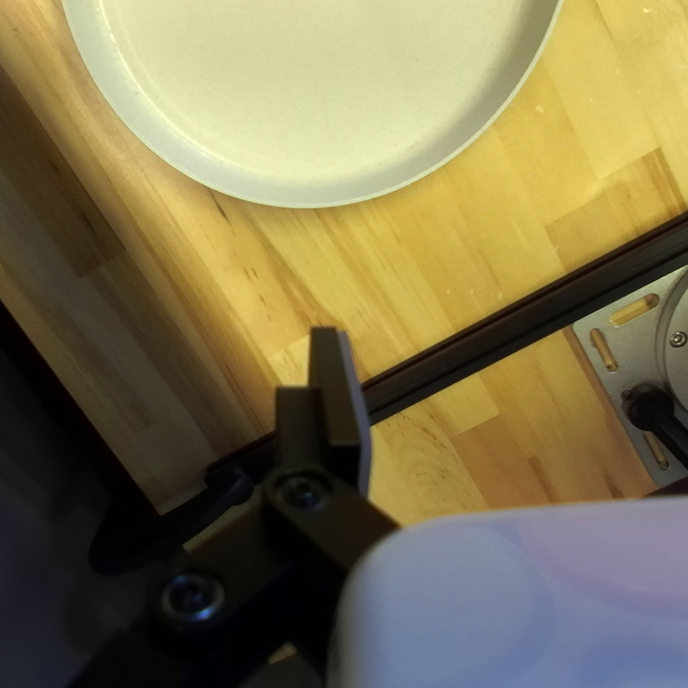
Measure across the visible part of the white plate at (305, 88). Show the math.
Actual size ≈ 21.2 cm
Edges: (102, 92), (514, 92)
Size in the image = 514 - 102 = 412 px
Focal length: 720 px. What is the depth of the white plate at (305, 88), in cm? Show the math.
Depth = focal length * actual size / size in the image = 720 * 21.2 / 412 = 37.0 cm
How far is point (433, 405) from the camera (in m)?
0.442
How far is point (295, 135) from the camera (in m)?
0.390
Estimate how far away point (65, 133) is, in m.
0.402
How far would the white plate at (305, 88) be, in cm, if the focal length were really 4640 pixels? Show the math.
Depth = focal length * actual size / size in the image = 4640 * 21.2 / 412 = 238.8 cm
